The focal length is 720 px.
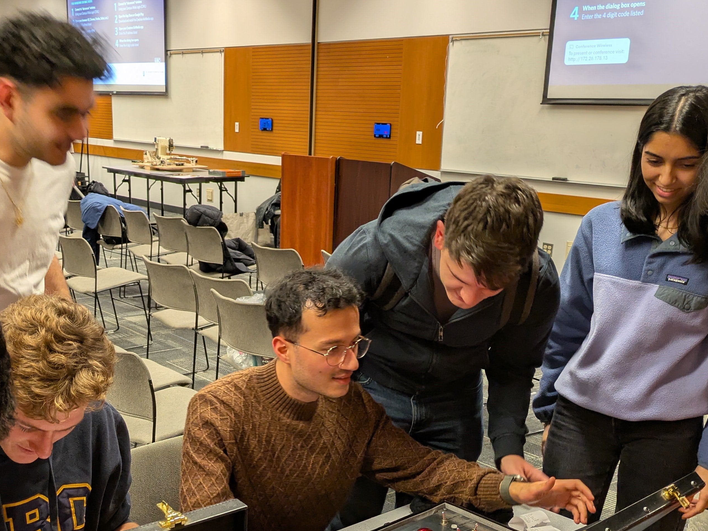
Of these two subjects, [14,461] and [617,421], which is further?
[617,421]

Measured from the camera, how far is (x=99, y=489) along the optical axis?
1296 mm

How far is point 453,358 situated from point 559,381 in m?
0.28

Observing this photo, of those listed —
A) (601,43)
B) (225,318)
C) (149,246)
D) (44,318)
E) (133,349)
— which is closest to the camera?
(44,318)

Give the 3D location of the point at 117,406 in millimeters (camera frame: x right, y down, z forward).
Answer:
(-781, 465, 2301)

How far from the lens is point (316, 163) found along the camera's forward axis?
16.5 feet

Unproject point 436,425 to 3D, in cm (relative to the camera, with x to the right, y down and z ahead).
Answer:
(19, 38, 175)

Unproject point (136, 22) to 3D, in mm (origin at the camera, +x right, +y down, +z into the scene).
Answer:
(-2837, -3175, 9075)

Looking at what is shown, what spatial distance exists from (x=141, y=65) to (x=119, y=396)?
777 cm

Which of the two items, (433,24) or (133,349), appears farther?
(433,24)

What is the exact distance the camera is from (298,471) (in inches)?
58.7

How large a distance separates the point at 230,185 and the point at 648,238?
7.15 metres

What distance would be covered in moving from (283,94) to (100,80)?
626 centimetres

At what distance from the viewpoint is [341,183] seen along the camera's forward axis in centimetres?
493

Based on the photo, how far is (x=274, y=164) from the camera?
25.7ft

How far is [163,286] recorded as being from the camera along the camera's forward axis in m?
3.69

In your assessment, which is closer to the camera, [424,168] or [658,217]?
[658,217]

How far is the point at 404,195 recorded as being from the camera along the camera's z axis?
1701 mm

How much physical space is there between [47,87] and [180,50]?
771cm

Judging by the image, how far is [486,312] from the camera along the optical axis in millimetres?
1631

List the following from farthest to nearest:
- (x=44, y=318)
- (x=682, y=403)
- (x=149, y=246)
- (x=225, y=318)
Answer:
(x=149, y=246)
(x=225, y=318)
(x=682, y=403)
(x=44, y=318)

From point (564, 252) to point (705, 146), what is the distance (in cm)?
447

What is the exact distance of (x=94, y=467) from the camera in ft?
4.23
